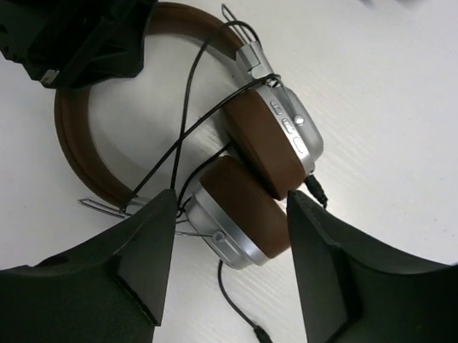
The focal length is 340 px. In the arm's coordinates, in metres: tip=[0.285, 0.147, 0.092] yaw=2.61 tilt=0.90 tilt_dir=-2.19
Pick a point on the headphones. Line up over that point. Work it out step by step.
Headphones: at (234, 211)
Spot straight below the gripper: (222, 187)
Offset right in the picture ≈ 0.007 m
Offset up in the picture ≈ -0.013 m
Picture right, in the arm's axes = (cos(yaw), sin(yaw)) = (cos(2.61), sin(2.61)) = (-0.862, 0.507)
Picture up, in the arm's axes = (-sin(yaw), cos(yaw)) = (-0.507, -0.862)
Move = offset right × picture right + offset up × picture up = 0.007 × (-0.862, 0.507) + (-0.013) × (-0.507, -0.862) = (0.001, 0.015) m
Goal = tip + move = (0.285, 0.147) + (0.001, 0.015) = (0.286, 0.162) m
Length of the move = √(0.001² + 0.015²) = 0.015 m
Lined up already (within 0.02 m)? 0.015 < 0.02, so yes
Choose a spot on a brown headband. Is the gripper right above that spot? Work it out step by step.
Brown headband: at (172, 19)
Spot straight below the gripper: (222, 187)
Offset right in the picture ≈ -0.033 m
Offset up in the picture ≈ 0.117 m
Picture right, in the arm's axes = (cos(yaw), sin(yaw)) = (cos(2.61), sin(2.61)) = (-0.862, 0.507)
Picture up, in the arm's axes = (-sin(yaw), cos(yaw)) = (-0.507, -0.862)
Move = offset right × picture right + offset up × picture up = -0.033 × (-0.862, 0.507) + 0.117 × (-0.507, -0.862) = (-0.031, -0.118) m
Goal = tip + move = (0.285, 0.147) + (-0.031, -0.118) = (0.254, 0.029) m
Length of the move = √((-0.031)² + (-0.118)²) = 0.122 m
Lined up (within 0.02 m)? 0.122 ≥ 0.02, so no
